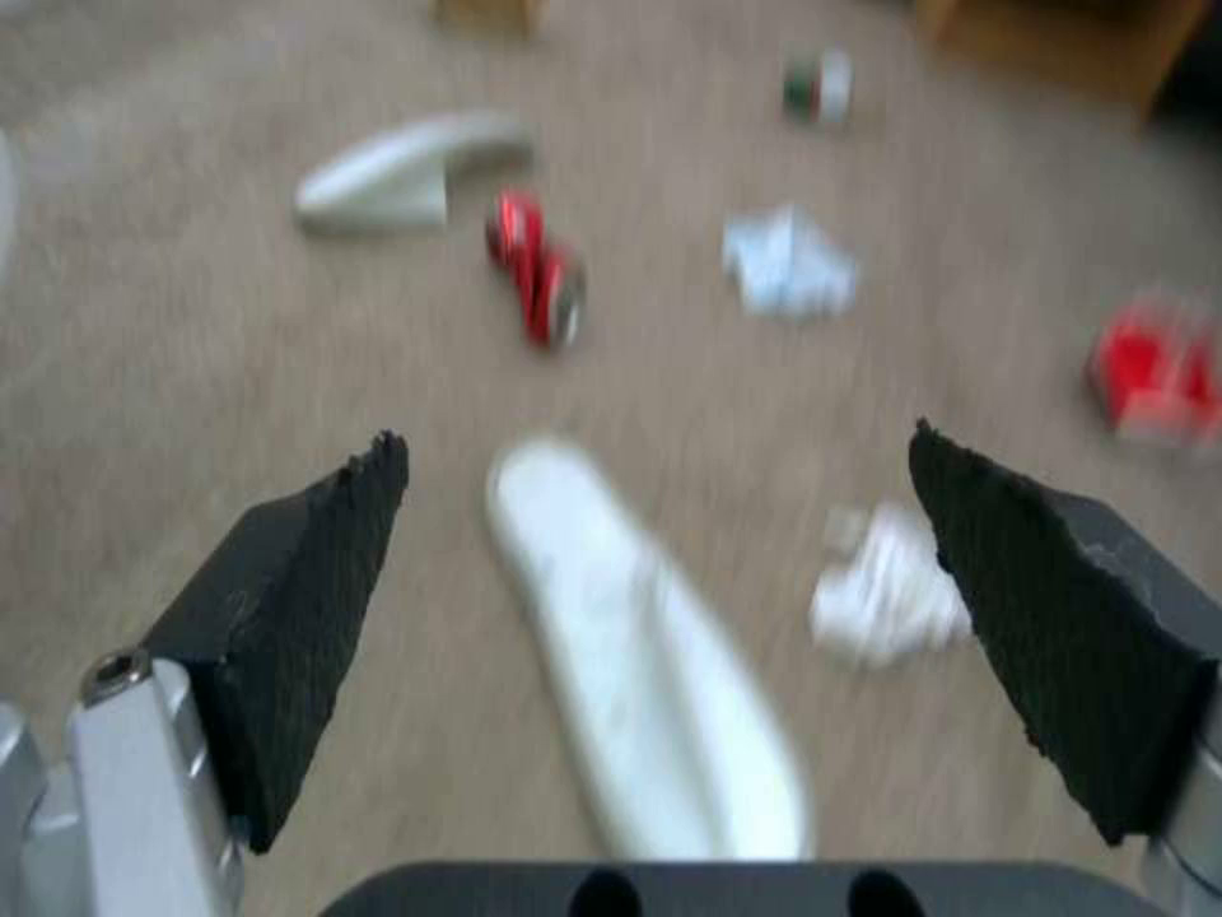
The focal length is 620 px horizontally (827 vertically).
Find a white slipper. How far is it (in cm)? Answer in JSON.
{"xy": [694, 774], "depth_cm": 31.2}
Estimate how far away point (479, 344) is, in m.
0.51
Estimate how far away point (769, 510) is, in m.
0.46
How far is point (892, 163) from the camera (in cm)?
86.0
